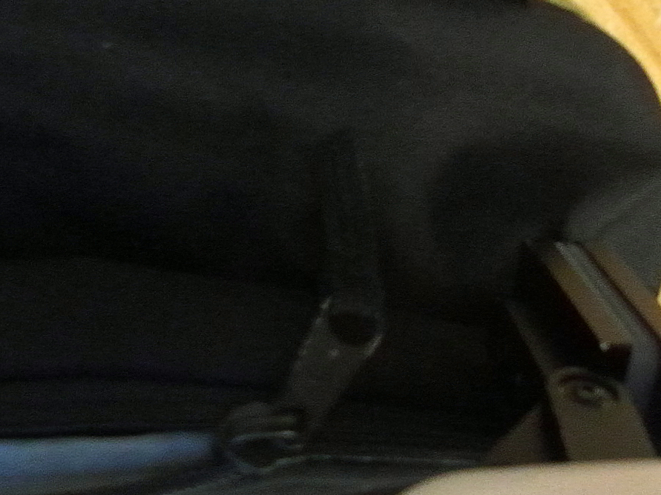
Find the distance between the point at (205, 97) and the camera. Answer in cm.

17.3 cm

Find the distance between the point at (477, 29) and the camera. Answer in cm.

18.4 cm

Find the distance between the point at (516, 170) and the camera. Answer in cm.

19.1 cm

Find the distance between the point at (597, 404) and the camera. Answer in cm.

11.3 cm

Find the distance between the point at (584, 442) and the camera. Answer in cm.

10.6 cm

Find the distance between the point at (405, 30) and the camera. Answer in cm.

17.9 cm

